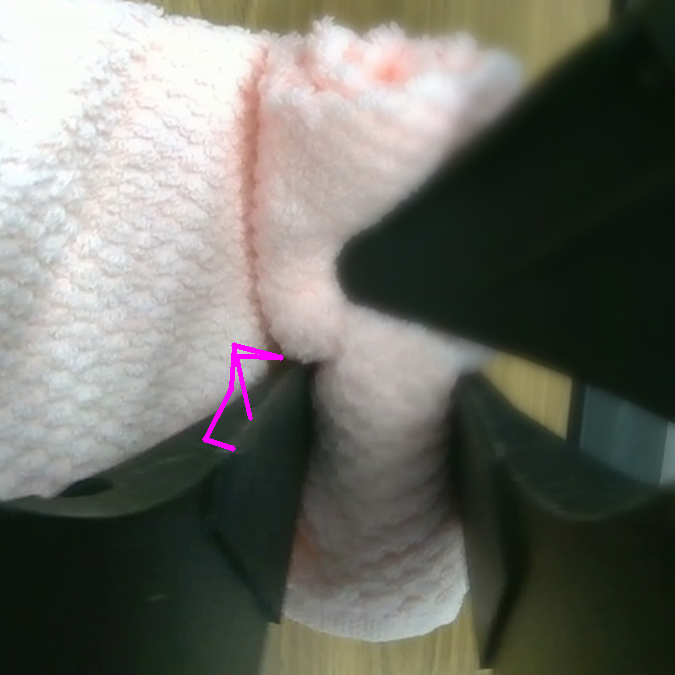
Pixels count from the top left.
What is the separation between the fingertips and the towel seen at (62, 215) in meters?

Roughly 0.076 m.

